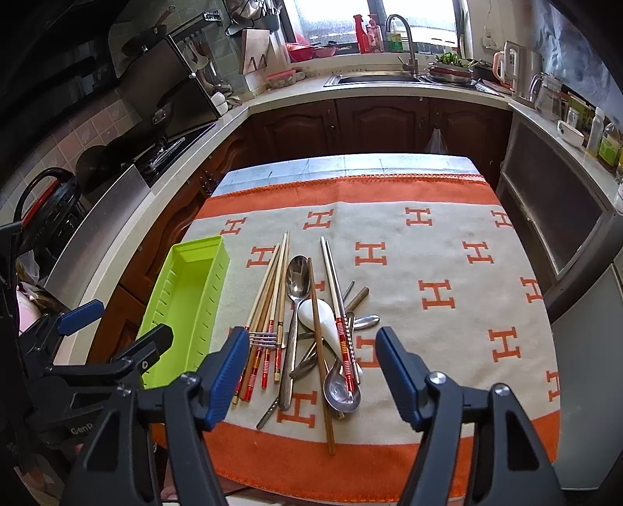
(1) Say the depth of the empty lime-green tray seen at (187, 300). Answer in a sentence.
Solution: The empty lime-green tray seen at (187, 300) is at a depth of 0.361 meters.
(2) Does the metal spoon seen at (297, 276) fall at a range of less than 0.6 meters from the camera?
Solution: Yes.
(3) From where this photo was taken, how far away is the white ceramic spoon seen at (323, 315)? Answer in a sentence.
Solution: The distance between the camera and the white ceramic spoon seen at (323, 315) comes out to 0.278 meters.
(4) Depth reading at the point at (266, 98)? Answer in a sentence.
Solution: The image puts the point at (266, 98) at a depth of 0.822 meters.
(5) So how far away from us is the point at (272, 409) in this picture? Answer in a sentence.
Solution: Along the camera's viewing axis, the point at (272, 409) is 0.237 meters out.
(6) Which sits in front relative to the camera, the point at (367, 250) or the point at (256, 446)? Answer in a sentence.
Solution: Of the point at (367, 250) and the point at (256, 446), the one in front from the camera's view is the point at (256, 446).
(7) Range to the point at (441, 294)? Answer in a sentence.
Solution: The camera is separated from the point at (441, 294) by 0.281 meters.
